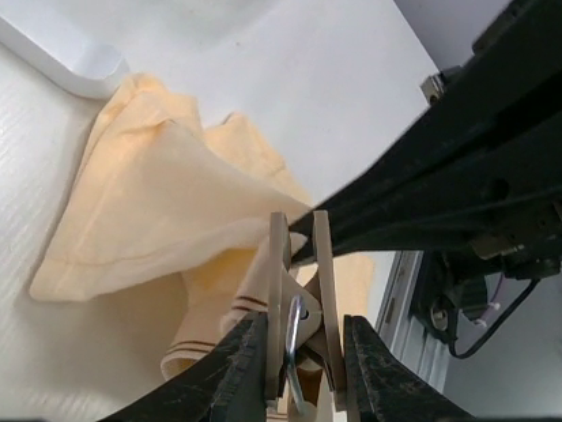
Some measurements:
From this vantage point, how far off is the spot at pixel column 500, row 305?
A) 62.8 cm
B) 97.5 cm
A
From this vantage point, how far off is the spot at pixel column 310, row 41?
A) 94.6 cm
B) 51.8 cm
B
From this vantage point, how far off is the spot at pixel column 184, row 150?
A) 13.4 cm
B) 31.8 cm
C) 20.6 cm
B
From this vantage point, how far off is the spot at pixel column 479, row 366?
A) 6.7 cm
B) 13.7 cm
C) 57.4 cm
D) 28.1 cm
C
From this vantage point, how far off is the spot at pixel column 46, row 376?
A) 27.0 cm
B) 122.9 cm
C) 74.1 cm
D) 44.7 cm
A
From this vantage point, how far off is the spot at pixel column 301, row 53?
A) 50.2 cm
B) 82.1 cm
A
